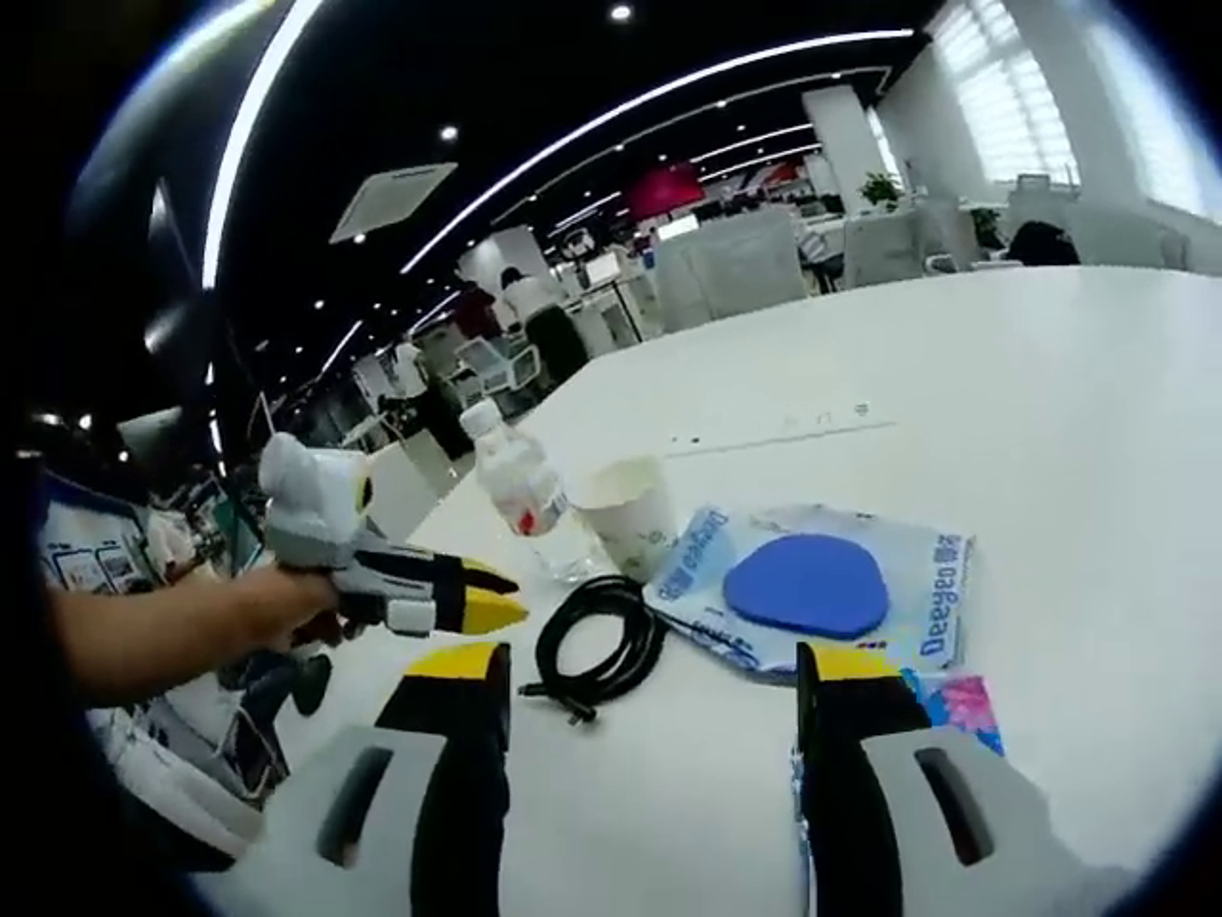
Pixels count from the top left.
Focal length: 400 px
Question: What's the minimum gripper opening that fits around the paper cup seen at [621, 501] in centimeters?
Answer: From the image, the width of the paper cup seen at [621, 501] is estimated at 6.2 centimetres.

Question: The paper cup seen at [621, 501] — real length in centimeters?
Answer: The span of the paper cup seen at [621, 501] along its longest direction is 8.7 centimetres.

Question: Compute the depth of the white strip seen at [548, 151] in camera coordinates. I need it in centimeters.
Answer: The z-distance from the camera to the white strip seen at [548, 151] is 323.4 centimetres.

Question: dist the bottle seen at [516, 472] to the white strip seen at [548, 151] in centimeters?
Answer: A straight line from the bottle seen at [516, 472] to the white strip seen at [548, 151] would be 451.3 centimetres long.

